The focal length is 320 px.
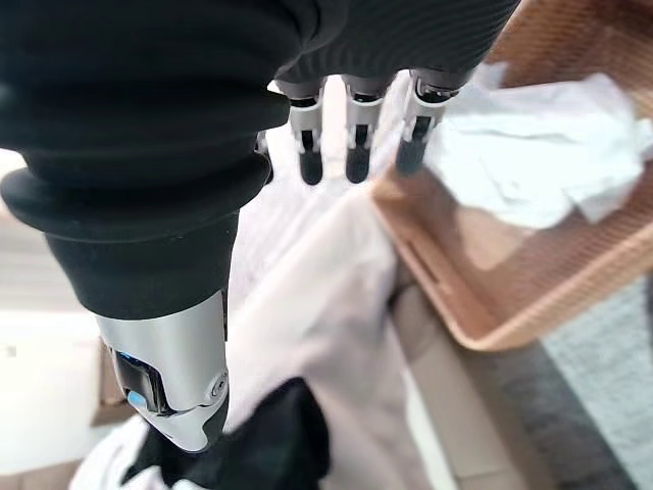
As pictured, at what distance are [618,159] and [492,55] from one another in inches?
7.18

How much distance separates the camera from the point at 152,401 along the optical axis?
0.073m

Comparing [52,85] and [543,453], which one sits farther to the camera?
[543,453]

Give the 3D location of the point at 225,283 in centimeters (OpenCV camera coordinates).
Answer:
(-1.9, 0.5, 7.0)

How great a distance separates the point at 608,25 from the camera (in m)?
0.372

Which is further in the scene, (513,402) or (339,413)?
(513,402)

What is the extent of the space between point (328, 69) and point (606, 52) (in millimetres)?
478

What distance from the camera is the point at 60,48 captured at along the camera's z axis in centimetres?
3.9

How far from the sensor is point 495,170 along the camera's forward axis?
1.238ft

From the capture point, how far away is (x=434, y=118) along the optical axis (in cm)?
13.8

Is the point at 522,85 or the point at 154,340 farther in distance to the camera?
the point at 522,85

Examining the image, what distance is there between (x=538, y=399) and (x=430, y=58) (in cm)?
55.8

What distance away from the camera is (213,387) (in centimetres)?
7.9

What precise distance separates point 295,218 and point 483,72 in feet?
2.423

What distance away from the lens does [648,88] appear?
1.130 ft

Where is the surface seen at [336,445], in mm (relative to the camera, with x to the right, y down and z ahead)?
(24, 204, 351)

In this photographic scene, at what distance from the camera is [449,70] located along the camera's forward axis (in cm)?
10.4
